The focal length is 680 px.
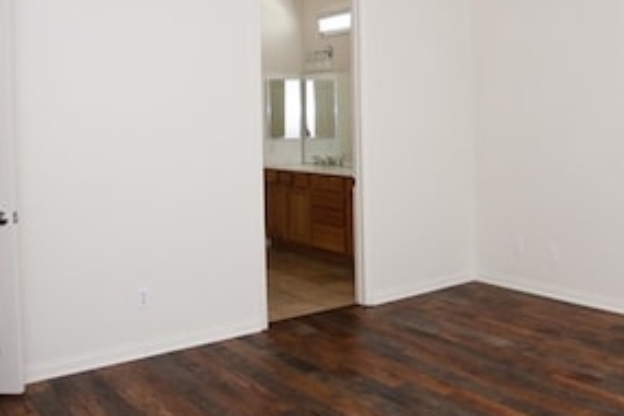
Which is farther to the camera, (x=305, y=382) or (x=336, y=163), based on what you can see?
(x=336, y=163)

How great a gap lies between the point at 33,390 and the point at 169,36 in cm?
204

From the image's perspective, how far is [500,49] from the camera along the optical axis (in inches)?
205

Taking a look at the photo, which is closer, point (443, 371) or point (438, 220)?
point (443, 371)

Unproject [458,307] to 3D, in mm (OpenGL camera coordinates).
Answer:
(1073, -707, -4934)

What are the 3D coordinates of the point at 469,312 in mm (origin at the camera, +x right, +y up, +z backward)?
(1124, -721, -4810)

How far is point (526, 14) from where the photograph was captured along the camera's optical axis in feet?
16.2

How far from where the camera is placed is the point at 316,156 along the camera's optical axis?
7.55 metres

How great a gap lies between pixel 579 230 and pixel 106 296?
3.17 meters

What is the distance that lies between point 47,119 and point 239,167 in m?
1.16

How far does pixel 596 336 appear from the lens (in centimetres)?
415

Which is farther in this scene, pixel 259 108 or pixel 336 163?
pixel 336 163

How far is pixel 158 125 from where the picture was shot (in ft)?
13.7

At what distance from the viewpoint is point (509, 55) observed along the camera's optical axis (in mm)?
5132

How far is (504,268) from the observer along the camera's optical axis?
543 cm

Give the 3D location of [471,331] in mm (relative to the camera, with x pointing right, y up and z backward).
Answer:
(1036, -780, -4384)

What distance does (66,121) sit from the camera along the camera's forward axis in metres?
3.91

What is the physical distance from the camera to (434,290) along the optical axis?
17.8 ft

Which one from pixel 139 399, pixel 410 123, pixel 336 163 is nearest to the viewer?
pixel 139 399

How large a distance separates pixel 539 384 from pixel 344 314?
1687 mm

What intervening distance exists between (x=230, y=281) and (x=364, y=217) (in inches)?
42.9

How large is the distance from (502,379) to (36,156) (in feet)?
8.97

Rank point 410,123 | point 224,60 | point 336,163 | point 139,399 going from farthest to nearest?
point 336,163 → point 410,123 → point 224,60 → point 139,399
